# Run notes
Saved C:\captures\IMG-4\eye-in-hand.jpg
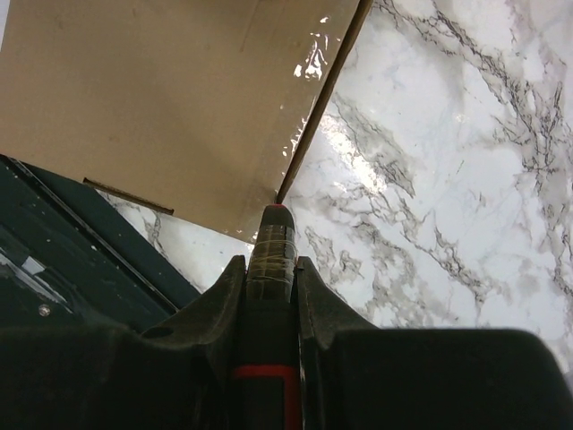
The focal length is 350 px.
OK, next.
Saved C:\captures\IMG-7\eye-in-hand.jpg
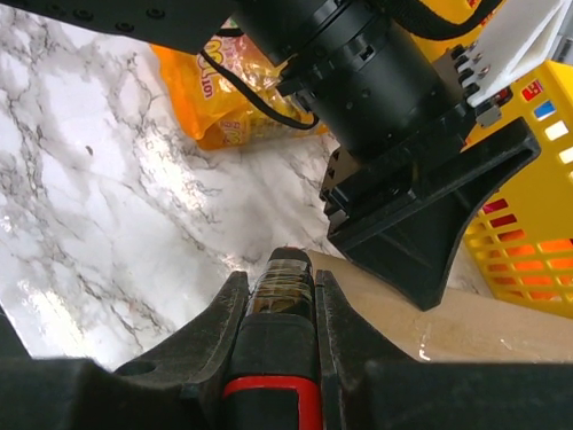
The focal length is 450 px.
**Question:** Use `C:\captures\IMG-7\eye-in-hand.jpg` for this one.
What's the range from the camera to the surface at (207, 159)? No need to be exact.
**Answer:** approximately 46cm

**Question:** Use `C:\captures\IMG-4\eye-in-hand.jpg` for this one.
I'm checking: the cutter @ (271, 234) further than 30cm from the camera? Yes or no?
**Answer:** no

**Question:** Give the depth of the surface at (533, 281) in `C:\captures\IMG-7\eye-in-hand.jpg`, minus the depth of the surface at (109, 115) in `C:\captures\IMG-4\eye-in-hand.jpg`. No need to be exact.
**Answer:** 17cm

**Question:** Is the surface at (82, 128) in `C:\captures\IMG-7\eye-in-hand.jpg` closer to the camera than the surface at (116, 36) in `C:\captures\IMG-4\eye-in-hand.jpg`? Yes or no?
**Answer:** no

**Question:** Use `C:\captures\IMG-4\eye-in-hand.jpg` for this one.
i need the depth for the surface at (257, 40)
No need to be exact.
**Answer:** approximately 21cm

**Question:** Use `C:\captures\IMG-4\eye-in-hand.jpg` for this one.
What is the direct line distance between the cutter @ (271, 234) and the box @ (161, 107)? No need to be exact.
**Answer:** approximately 12cm

